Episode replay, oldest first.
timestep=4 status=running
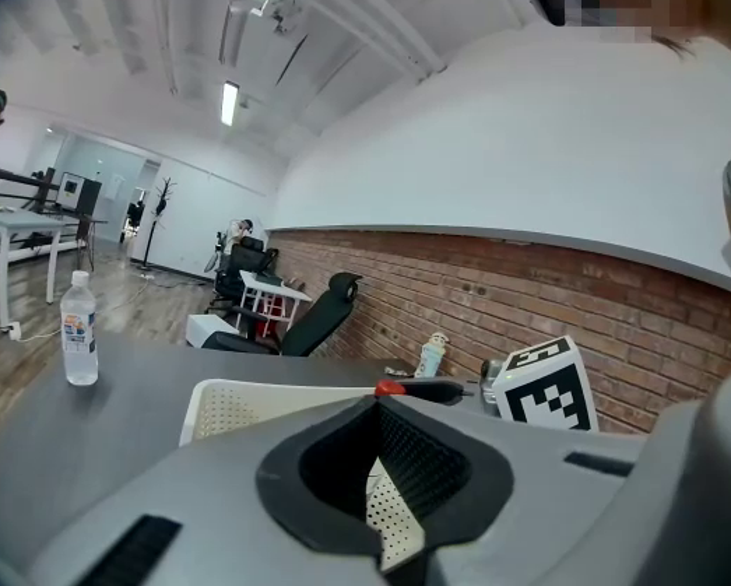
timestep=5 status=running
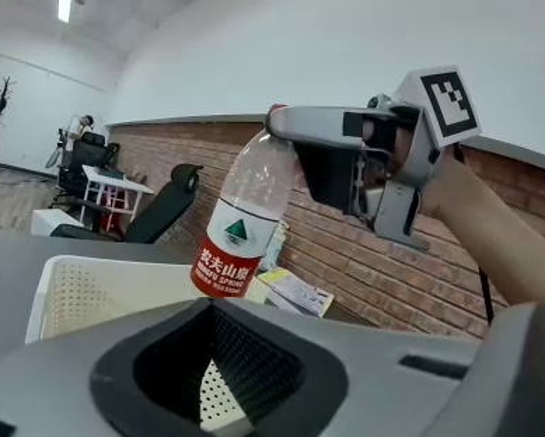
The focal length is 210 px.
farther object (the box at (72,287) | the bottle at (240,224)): The box.
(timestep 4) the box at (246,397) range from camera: 26.1 centimeters.
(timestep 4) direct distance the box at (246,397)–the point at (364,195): 148.0 centimeters.
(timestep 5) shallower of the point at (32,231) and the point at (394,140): The point at (394,140).
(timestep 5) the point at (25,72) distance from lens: 157.9 centimeters.
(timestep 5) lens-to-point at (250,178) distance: 18.0 centimeters.
